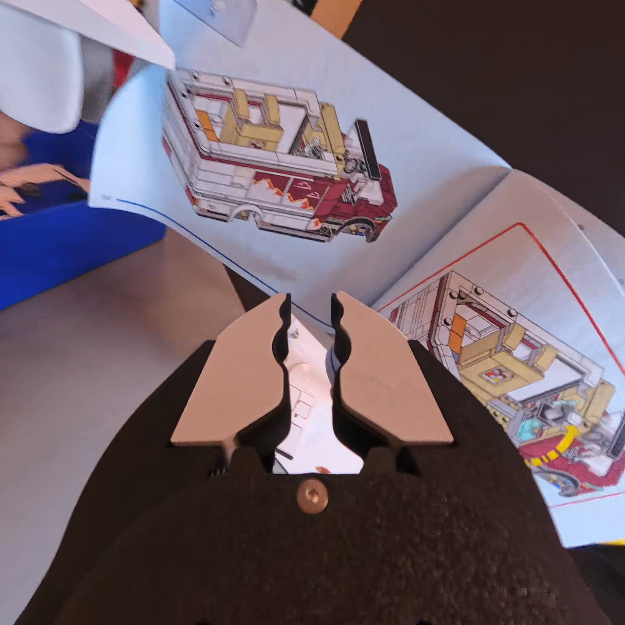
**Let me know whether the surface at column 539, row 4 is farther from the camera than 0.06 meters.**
yep

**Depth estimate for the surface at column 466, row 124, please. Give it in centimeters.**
About 15 centimeters.

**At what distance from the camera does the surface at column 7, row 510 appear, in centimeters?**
That's 18 centimeters.

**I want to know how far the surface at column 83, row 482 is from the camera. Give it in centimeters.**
20 centimeters, roughly.

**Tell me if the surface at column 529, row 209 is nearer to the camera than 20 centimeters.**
yep

